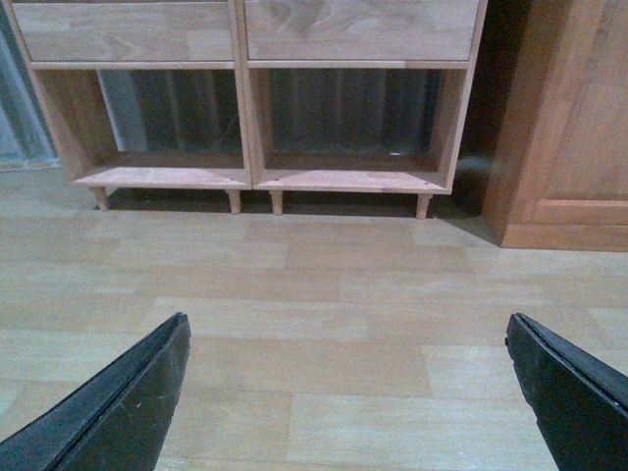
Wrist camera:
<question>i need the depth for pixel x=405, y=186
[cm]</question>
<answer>Roughly 118.0 cm from the viewpoint.</answer>
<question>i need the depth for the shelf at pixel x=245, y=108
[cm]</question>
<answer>Roughly 105.6 cm from the viewpoint.</answer>
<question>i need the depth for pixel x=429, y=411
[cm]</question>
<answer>Roughly 65.4 cm from the viewpoint.</answer>
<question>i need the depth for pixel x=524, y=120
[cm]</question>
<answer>Roughly 92.9 cm from the viewpoint.</answer>
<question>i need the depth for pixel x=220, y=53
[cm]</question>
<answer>Roughly 96.5 cm from the viewpoint.</answer>
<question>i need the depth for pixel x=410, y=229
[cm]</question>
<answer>Roughly 114.8 cm from the viewpoint.</answer>
